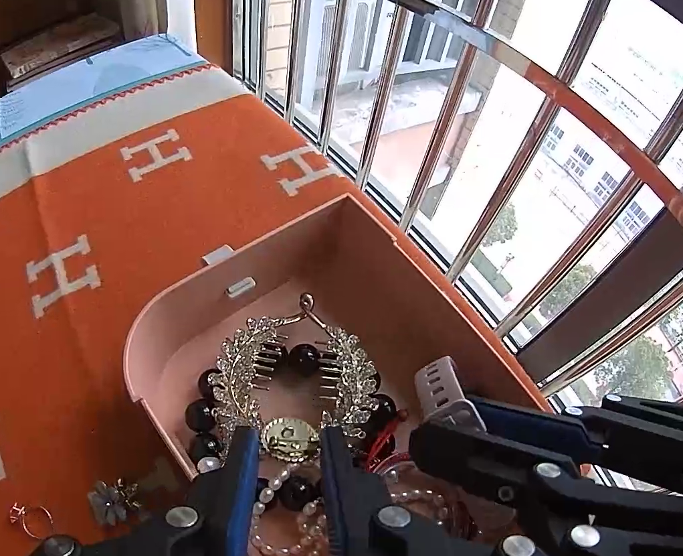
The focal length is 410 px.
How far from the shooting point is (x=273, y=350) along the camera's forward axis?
7.01 inches

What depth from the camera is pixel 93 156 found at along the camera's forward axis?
266mm

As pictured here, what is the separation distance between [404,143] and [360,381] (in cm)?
57.7

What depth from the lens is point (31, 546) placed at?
120 mm

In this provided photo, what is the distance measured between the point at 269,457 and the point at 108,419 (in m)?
0.083

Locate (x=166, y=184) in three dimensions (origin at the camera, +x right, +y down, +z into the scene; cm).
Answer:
(-11.6, -6.6, 25.6)

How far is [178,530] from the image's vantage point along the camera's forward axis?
0.211 ft

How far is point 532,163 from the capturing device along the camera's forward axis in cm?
45.0

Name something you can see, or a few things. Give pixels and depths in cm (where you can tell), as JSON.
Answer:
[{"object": "pink box", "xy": [368, 279], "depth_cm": 21.6}, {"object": "orange blanket", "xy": [46, 374], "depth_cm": 17.1}, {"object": "gold brooch", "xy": [289, 437], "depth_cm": 16.4}, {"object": "small ring", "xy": [30, 516]}]

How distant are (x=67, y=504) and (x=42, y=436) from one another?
0.124 ft

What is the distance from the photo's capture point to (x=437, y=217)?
669mm

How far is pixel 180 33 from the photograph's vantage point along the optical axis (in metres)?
0.602

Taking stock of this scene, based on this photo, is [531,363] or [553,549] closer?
[553,549]

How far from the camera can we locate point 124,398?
6.84 inches

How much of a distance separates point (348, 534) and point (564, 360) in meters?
0.581

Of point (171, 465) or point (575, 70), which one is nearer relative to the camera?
point (171, 465)

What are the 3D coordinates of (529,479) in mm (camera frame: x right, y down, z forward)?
(54, 53, 95)

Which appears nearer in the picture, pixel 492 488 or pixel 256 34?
pixel 492 488
